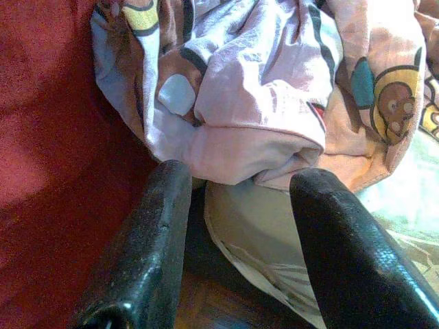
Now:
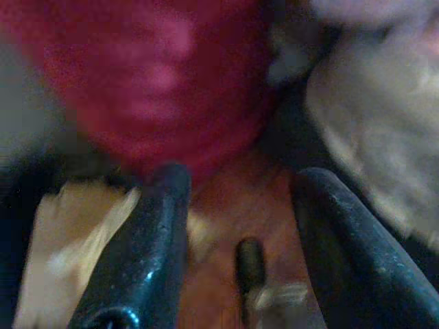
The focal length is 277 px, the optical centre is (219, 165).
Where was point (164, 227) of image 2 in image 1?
on the gripper
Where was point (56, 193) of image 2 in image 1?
out of view
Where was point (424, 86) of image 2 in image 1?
hidden
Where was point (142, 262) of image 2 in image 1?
on the gripper
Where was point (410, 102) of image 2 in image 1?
hidden
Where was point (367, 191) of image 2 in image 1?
[303, 314]
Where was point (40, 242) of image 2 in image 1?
out of view
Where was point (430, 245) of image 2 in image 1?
out of view
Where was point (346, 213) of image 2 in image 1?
on the gripper
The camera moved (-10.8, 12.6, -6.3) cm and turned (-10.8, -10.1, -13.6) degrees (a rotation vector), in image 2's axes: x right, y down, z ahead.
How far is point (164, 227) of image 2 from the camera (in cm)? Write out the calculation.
In image 1: it moves with the camera, so can't triangulate
Depth ≈ 6.4 cm
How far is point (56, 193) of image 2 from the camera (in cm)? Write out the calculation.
In image 1: out of view, so can't triangulate
Depth ≈ 49.4 cm
